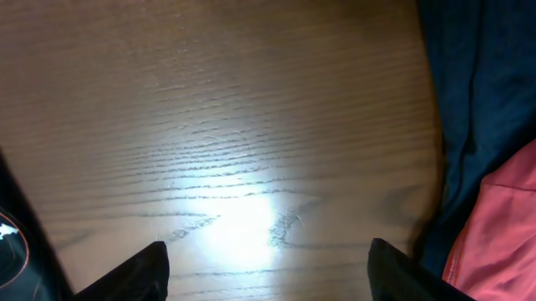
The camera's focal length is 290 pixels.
The axial distance from the jaws to the red shirt @ column 508, row 231 is seventy-eight millimetres.
The distance separating the jersey @ column 3, row 257 from the fingertips is two hundred fifty-three millimetres.
The navy shirt @ column 490, row 88 lies ahead of the gripper tips, along the gripper axis, by one hundred eight millimetres.
To point right at the navy shirt @ column 490, row 88, the image-frame shift for the gripper is up.
